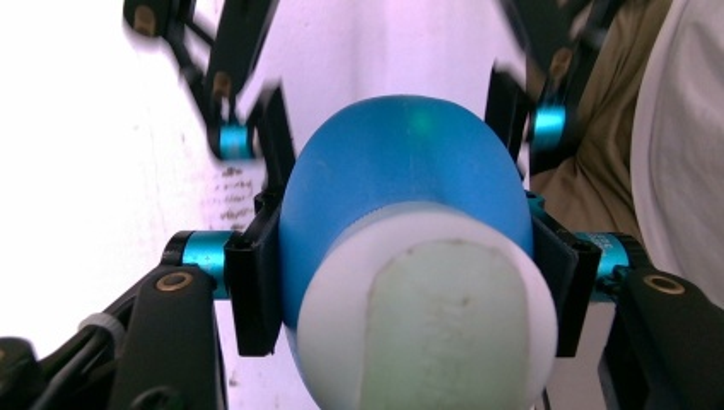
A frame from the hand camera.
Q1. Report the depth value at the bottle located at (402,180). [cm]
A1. The bottle located at (402,180) sits about 7.7 cm away.

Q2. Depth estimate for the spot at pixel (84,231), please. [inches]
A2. Depth: 12.1 in.

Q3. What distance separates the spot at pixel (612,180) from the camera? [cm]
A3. Roughly 42.1 cm from the viewpoint.

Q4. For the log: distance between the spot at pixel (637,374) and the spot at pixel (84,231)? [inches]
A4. Roughly 14.6 in.

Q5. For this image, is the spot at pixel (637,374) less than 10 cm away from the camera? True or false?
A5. True

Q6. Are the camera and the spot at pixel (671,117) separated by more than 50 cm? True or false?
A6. False

